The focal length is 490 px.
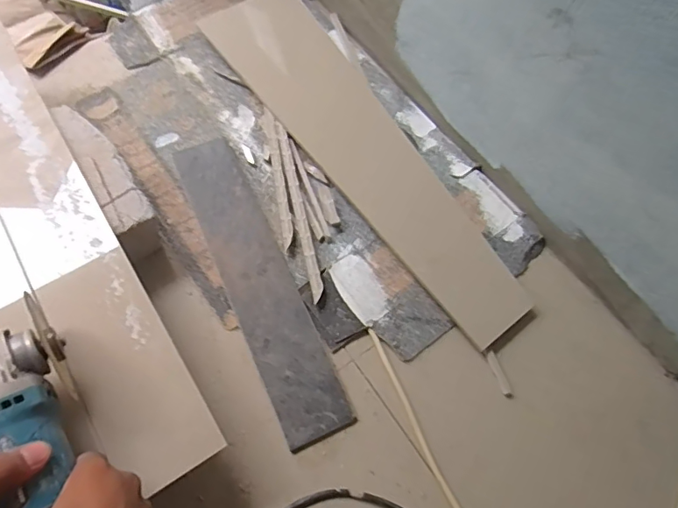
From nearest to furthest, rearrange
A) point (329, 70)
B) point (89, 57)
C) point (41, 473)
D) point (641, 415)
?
point (41, 473), point (641, 415), point (89, 57), point (329, 70)

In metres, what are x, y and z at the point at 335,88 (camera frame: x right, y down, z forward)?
(-0.006, -0.321, 0.954)

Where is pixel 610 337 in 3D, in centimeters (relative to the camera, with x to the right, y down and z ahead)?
(31.3, 9.6, 56.5)

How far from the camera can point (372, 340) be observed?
1.833 feet

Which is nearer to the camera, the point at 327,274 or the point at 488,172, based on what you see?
the point at 327,274

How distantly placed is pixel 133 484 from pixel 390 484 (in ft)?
0.816

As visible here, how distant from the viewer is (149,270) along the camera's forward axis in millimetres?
574

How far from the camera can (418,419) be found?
52.9cm

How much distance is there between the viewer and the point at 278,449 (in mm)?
502

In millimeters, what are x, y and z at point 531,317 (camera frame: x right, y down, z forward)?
(226, 75, 577)

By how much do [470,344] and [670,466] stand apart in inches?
9.18

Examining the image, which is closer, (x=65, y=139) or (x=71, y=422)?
(x=71, y=422)

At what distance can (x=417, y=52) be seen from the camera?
25.18 inches

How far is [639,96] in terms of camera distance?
42.2 centimetres

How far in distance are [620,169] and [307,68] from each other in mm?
650

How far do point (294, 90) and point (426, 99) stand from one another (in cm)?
38.5

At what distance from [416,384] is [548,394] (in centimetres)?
14.3

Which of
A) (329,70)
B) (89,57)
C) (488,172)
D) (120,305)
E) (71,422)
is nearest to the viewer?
(71,422)

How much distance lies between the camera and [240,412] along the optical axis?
51.9cm

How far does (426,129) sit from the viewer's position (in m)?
0.677

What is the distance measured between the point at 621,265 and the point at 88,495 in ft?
1.750

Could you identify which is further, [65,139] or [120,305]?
[65,139]

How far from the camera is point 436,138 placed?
670 mm
